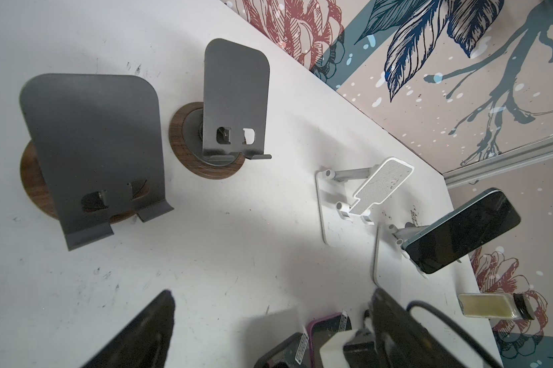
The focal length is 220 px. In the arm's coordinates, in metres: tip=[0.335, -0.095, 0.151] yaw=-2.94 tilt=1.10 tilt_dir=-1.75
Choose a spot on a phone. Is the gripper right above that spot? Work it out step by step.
Phone: pixel (488, 216)
Where the gripper would land: (176, 300)
Error right in the image ≈ 0.359 m
Error up in the image ≈ 0.096 m
Image right, in the arm's axes = (cos(yaw), sin(yaw)) = (cos(-2.94), sin(-2.94)) = (-0.980, -0.200)
Image up, in the arm's axes = (-sin(yaw), cos(yaw)) = (0.200, -0.980)
Move = error right × image right + error up × image up = 0.359 × (-0.980, -0.200) + 0.096 × (0.200, -0.980) = (-0.333, -0.166) m
New position = tip + move = (0.335, -0.095) + (-0.333, -0.166) = (0.002, -0.261) m
Length of the move = √((-0.333)² + (-0.166)²) = 0.372 m
Lined up (within 0.02 m)? 0.372 ≥ 0.02, so no
